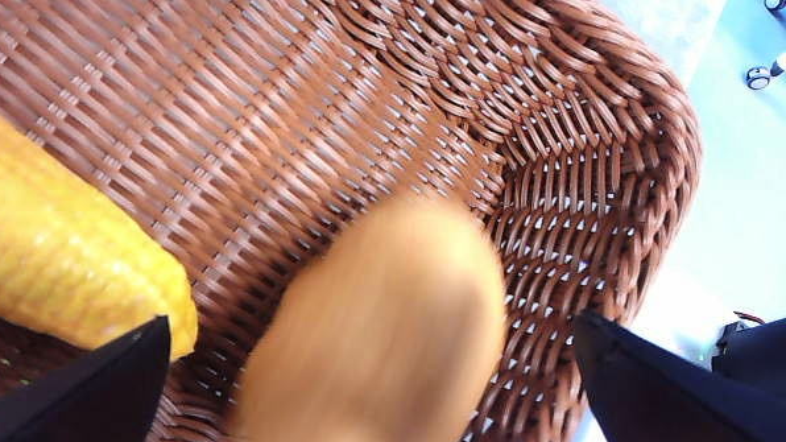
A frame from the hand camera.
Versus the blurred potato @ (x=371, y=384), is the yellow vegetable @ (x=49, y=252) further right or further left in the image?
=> left
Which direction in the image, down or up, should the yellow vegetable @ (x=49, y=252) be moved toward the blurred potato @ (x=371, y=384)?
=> down
